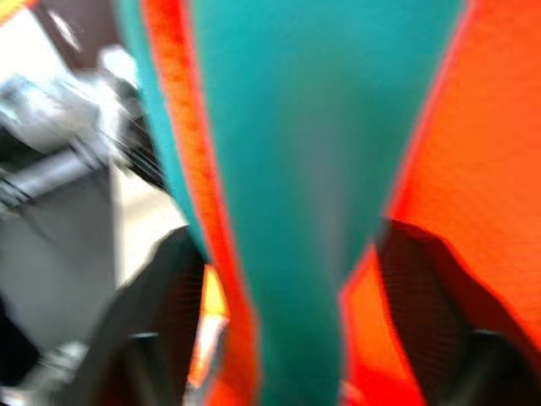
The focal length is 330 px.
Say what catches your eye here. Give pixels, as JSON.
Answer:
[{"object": "teal strap", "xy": [296, 169]}]

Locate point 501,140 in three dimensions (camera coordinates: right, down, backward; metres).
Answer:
(0.072, -0.019, -0.101)

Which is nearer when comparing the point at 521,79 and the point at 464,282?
the point at 464,282

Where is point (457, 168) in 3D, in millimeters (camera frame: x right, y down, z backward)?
(62, -11, -106)

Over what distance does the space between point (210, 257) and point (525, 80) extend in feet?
0.331

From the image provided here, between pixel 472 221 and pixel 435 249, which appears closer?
pixel 435 249

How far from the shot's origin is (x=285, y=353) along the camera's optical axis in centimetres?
7.5

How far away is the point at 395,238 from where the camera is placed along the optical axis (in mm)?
82

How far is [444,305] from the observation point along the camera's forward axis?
2.58 inches

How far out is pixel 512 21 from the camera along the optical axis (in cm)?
9.0

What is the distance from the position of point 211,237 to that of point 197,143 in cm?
2.1

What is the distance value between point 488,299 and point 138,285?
0.229ft

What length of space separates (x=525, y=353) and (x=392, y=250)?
0.108ft

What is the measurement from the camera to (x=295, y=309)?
0.235 feet

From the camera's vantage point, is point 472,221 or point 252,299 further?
point 472,221

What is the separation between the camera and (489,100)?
0.098 m

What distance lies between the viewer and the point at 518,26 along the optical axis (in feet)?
0.296

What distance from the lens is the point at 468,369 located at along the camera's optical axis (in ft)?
0.204
